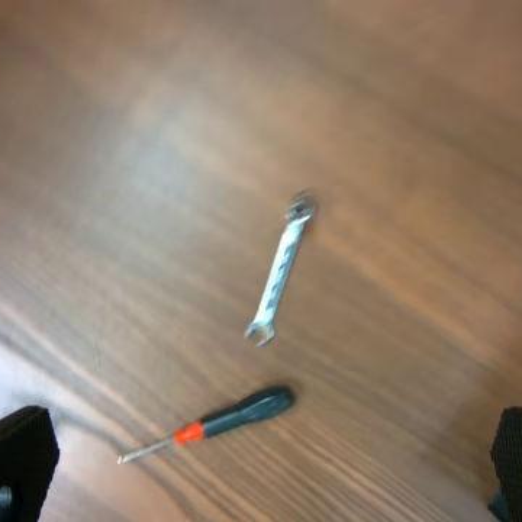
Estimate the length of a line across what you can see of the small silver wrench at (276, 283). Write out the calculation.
Actual span ≈ 12.7 cm
Edge pixels: (258, 337), (308, 192)
Span in pixels = √((308 - 258)² + (337 - 192)²) = 153 px
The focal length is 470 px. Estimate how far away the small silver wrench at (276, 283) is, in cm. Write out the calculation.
Distance from the camera = focal length × actual span / span in pixels = 470 × 12.7 / 153 = 39.0 cm
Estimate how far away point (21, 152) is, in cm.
38.7
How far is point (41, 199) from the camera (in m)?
0.386
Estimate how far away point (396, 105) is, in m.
0.398
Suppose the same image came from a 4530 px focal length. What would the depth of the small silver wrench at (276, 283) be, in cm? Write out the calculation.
Distance from the camera = focal length × actual span / span in pixels = 4530 × 12.7 / 153 = 376.0 cm
